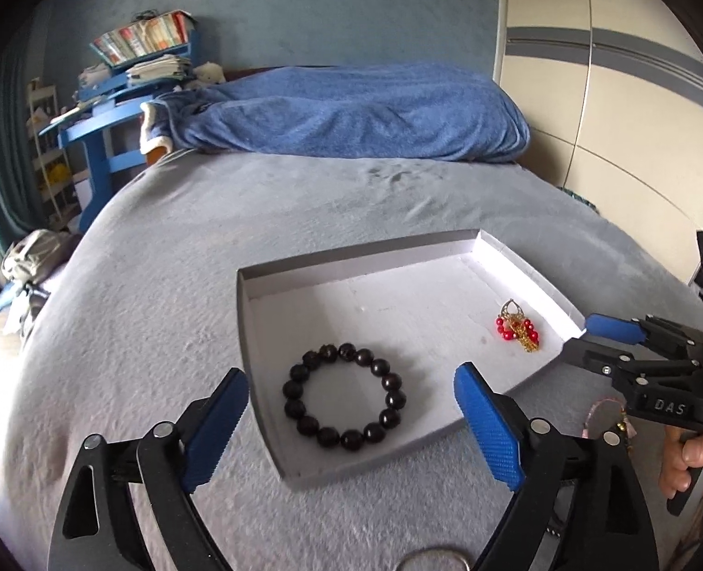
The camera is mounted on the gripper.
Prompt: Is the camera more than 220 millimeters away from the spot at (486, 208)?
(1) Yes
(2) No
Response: 1

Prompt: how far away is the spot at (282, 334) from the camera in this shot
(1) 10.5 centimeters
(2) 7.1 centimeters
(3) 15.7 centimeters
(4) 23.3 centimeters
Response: 4

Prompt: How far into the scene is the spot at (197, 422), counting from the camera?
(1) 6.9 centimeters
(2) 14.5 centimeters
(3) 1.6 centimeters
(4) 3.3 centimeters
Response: 1

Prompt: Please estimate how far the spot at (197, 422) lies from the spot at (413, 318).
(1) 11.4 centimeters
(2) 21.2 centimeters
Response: 2

